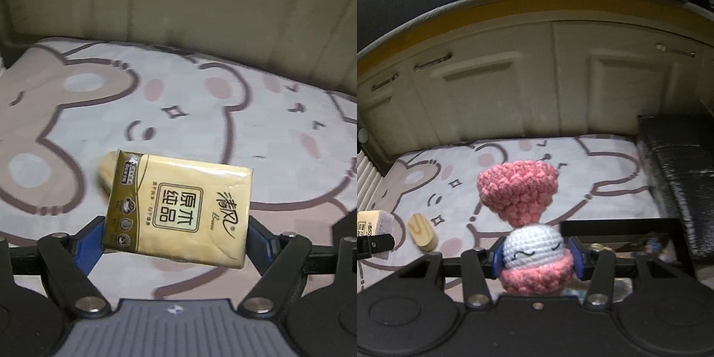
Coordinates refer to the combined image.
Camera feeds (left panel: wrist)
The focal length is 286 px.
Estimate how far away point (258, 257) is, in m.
0.118
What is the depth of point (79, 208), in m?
0.311
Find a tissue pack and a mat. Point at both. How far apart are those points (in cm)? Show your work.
Tissue pack: pixel (179, 206), depth ≈ 13.5 cm
Mat: pixel (271, 121), depth ≈ 42.7 cm
Difference across the image ≈ 16.8 cm
Depth difference = 42.7 - 13.5 = 29.2 cm
Straight-line distance = √(difference across the image² + depth difference²) = √(16.8² + 29.2²) = 33.7 cm
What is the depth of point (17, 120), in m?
0.374
